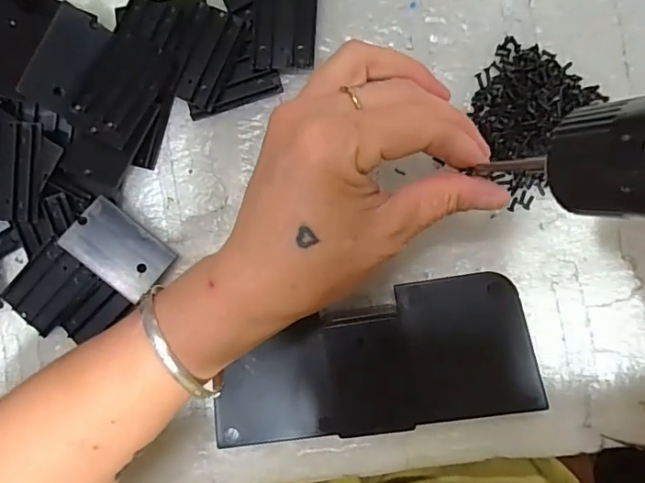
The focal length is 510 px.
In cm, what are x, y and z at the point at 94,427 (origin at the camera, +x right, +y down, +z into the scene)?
(-9.4, 7.7, 20.4)

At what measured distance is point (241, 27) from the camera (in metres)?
0.29

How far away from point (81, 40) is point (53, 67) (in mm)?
21

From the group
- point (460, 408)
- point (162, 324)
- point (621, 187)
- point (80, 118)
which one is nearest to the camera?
point (621, 187)

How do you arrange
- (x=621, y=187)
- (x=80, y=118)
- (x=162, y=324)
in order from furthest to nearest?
(x=80, y=118), (x=162, y=324), (x=621, y=187)

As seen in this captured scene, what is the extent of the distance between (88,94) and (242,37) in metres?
0.09

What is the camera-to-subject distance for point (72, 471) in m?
0.21

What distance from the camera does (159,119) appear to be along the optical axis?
11.49 inches

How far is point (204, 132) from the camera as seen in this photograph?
0.29 metres

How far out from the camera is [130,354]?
0.673 ft

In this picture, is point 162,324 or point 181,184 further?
point 181,184

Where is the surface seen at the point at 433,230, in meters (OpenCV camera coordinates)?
(0.060, -0.006, 0.283)

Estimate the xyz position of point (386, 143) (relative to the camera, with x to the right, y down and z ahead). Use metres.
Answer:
(0.022, -0.034, 0.179)

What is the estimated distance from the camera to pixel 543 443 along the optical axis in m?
0.27

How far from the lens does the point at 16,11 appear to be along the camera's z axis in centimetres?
28.9

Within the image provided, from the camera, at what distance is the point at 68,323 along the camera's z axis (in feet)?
0.95

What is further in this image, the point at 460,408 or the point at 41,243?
the point at 41,243

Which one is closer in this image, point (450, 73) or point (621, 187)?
point (621, 187)

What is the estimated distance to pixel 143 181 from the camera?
298 mm

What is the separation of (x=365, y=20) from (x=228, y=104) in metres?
0.09

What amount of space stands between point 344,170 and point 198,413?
18.3 centimetres

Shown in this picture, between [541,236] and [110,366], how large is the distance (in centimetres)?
22.4

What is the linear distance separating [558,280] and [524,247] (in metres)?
0.02
